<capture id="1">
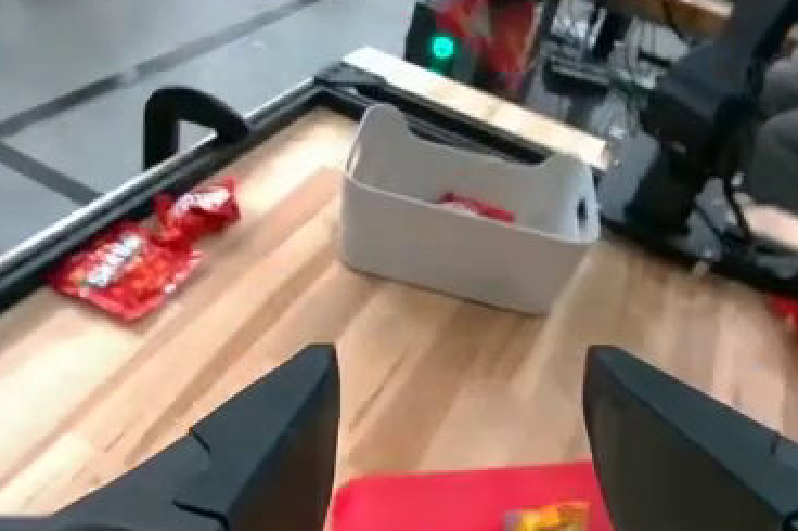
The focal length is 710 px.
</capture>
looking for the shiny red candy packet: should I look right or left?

Left

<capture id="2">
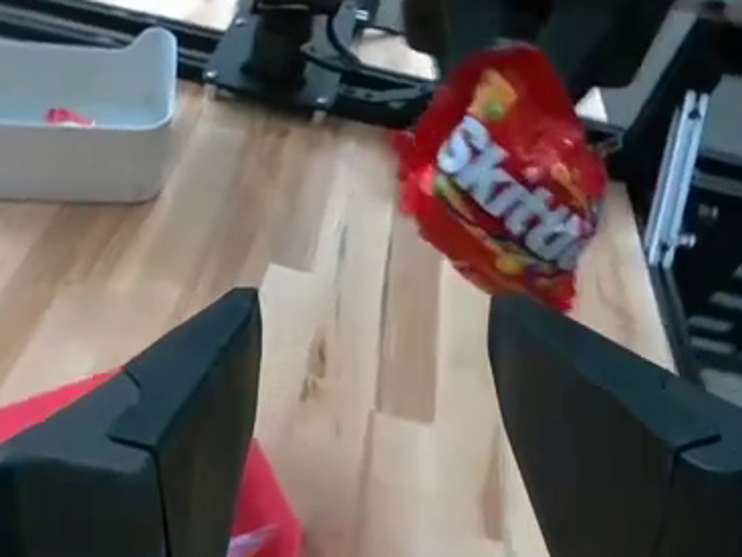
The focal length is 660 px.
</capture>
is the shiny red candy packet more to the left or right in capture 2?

Right

